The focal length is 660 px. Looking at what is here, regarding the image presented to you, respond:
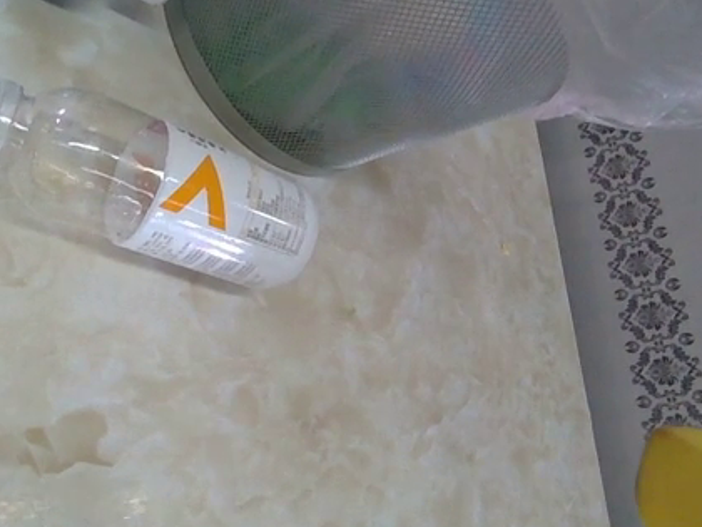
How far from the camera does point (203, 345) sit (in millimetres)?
369

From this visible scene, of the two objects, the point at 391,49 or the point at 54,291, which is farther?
the point at 391,49

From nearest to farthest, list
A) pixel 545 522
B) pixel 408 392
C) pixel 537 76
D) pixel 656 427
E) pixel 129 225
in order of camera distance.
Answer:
1. pixel 129 225
2. pixel 537 76
3. pixel 408 392
4. pixel 545 522
5. pixel 656 427

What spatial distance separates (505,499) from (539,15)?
415mm

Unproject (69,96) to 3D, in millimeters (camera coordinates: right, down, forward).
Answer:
(-131, -77, 292)

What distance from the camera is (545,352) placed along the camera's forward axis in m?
0.691

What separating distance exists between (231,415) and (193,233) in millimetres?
116

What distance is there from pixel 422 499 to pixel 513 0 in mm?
344

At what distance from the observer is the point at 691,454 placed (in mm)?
88

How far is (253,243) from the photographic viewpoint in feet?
1.095

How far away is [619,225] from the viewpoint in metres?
0.789

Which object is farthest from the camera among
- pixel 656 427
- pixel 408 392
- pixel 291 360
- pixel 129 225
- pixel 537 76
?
pixel 656 427

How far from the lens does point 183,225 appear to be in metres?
0.309

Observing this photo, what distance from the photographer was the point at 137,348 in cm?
33.7

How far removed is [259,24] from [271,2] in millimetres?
15

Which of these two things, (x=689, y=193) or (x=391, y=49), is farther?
(x=689, y=193)

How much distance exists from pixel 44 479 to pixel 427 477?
288 mm

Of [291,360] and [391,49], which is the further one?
[291,360]

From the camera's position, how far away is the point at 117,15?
1.222 feet

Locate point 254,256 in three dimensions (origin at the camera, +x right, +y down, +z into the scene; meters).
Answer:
(-0.050, -0.004, 0.338)

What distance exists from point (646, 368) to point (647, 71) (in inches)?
20.66

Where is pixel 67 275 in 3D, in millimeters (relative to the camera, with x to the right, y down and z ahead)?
(-140, 6, 316)

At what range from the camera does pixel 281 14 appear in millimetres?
350
